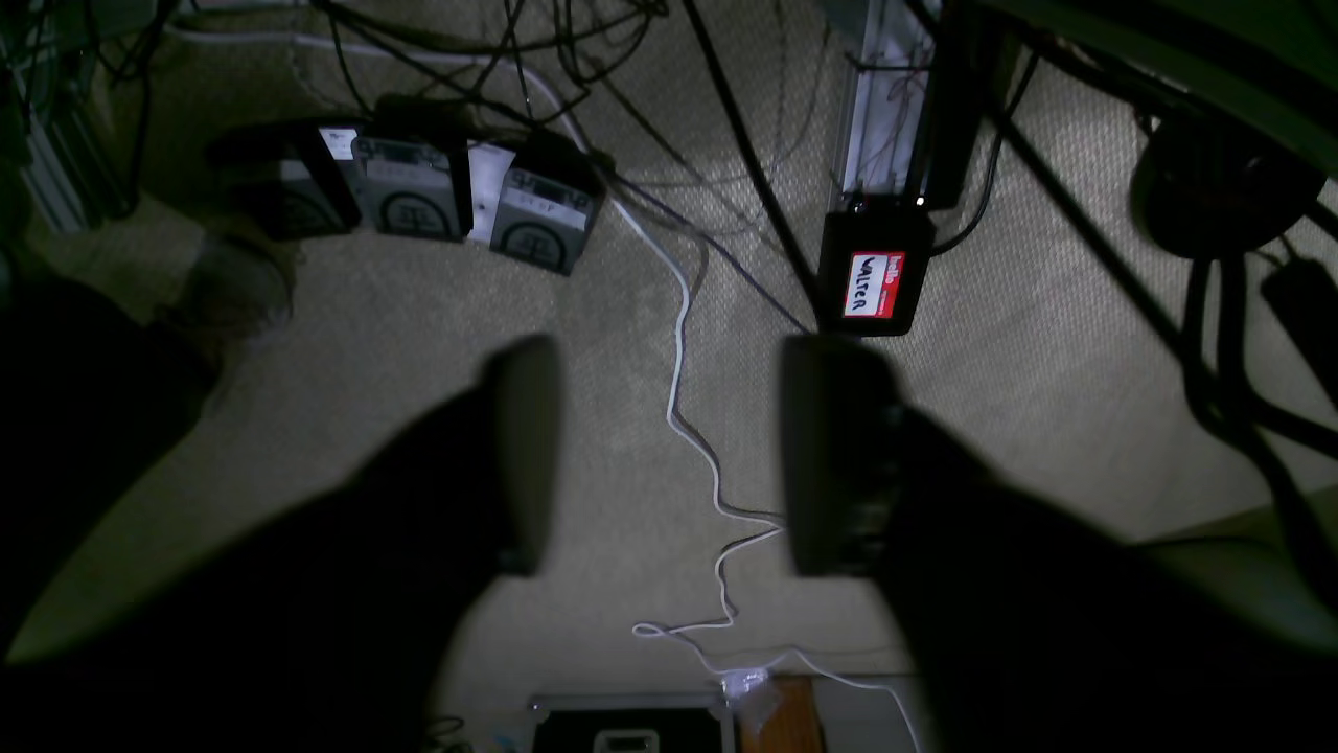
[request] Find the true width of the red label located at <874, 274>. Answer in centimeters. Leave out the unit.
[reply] 5.3
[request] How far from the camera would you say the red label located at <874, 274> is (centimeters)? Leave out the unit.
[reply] 56.6
